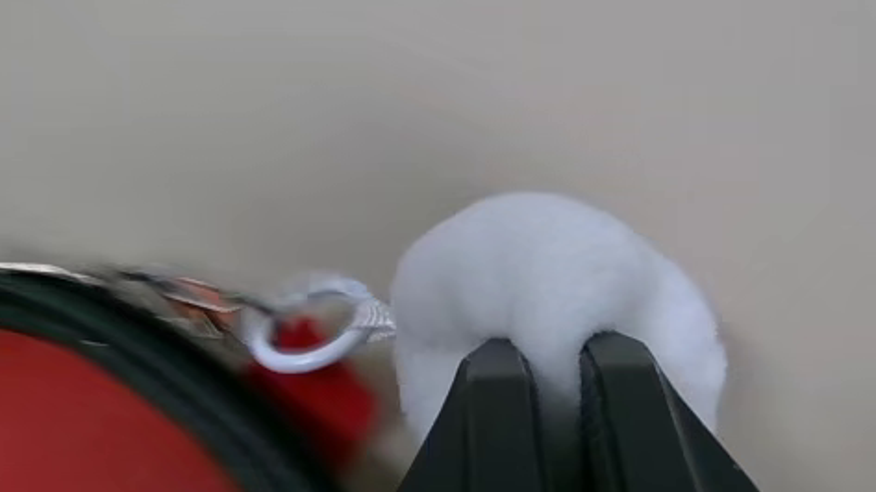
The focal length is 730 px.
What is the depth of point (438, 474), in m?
0.069
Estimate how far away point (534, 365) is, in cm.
8.5
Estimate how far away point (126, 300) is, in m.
0.148
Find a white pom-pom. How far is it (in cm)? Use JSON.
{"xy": [541, 265], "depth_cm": 9.2}
